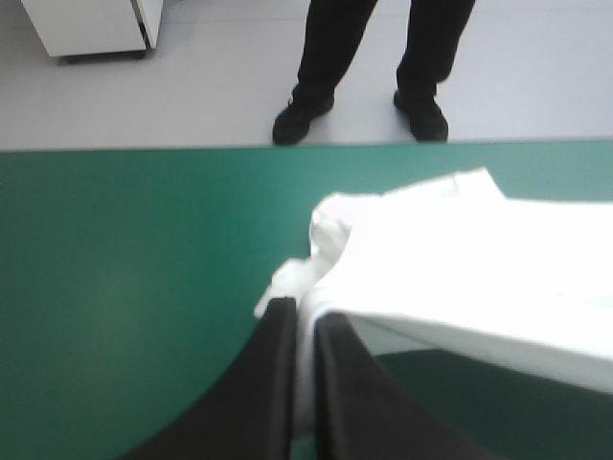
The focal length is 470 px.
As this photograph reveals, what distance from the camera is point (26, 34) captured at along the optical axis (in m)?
1.89

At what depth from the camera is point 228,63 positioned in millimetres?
1743

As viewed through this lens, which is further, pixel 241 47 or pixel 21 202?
pixel 241 47

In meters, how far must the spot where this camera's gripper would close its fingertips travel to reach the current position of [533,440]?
0.24

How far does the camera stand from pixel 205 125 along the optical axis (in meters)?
1.54

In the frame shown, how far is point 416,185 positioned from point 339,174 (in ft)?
0.22

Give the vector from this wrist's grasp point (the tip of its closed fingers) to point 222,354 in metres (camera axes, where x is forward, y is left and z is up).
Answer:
(0.194, 0.054, -0.066)

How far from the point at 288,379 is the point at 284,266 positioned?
10.47 inches

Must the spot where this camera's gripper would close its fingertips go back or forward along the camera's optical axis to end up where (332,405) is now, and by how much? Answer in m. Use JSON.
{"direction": "back", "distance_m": 0.048}

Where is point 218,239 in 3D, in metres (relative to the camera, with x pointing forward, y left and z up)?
(0.377, 0.067, -0.026)

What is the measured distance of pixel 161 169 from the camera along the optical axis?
1.406 feet

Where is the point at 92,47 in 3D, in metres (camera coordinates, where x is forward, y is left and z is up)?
(1.691, 0.743, 0.563)

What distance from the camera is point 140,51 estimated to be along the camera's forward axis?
1.80 meters

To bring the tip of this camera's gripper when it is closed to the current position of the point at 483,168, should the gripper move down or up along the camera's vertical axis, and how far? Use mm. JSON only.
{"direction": "up", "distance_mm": 65}

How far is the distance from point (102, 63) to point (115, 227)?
159.1cm

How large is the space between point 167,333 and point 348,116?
1.23m

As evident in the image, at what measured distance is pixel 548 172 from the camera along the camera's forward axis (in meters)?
0.41

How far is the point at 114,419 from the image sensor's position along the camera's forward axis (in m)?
0.29

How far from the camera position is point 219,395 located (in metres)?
0.07

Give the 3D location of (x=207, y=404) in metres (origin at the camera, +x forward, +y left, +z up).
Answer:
(0.072, 0.014, -0.030)

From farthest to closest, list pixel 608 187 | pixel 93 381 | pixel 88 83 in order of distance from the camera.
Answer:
pixel 88 83 > pixel 608 187 > pixel 93 381

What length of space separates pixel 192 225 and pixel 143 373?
0.398ft

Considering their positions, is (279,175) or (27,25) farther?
(27,25)

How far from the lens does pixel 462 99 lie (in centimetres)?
150.1

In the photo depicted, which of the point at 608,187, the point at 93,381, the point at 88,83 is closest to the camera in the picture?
the point at 93,381

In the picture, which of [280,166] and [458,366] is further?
[280,166]

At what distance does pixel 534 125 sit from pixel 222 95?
1.00 m
